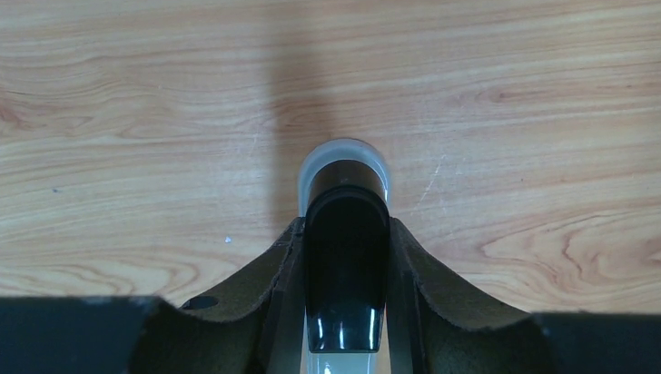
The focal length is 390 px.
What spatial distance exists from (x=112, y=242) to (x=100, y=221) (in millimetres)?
10

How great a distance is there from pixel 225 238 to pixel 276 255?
0.231ft

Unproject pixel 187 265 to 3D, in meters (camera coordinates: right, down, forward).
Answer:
(-0.061, 0.034, 0.173)

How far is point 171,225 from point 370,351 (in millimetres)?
95

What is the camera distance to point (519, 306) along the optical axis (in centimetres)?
18.5

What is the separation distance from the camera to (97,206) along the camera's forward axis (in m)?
0.162

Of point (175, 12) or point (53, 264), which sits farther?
point (53, 264)

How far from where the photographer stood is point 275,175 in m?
0.159

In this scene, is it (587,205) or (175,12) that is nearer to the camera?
(175,12)

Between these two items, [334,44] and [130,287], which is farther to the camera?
[130,287]

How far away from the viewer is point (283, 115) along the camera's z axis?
0.151 metres

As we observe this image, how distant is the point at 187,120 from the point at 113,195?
0.045 metres

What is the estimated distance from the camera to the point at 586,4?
0.139 metres

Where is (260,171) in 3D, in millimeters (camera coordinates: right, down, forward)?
(-28, -6, 159)

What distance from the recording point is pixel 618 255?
17.7cm

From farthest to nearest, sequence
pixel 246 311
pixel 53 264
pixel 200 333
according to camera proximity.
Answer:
1. pixel 53 264
2. pixel 246 311
3. pixel 200 333

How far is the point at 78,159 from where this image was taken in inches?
6.13

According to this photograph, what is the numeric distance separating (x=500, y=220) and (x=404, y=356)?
0.090 m

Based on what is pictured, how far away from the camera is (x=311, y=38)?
14.2 cm

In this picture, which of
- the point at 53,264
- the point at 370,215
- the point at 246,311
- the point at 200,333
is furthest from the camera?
the point at 53,264

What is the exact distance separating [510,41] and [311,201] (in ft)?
0.316

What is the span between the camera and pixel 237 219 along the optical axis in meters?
0.166

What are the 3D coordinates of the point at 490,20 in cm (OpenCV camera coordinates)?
(5.9, -6.2, 14.0)
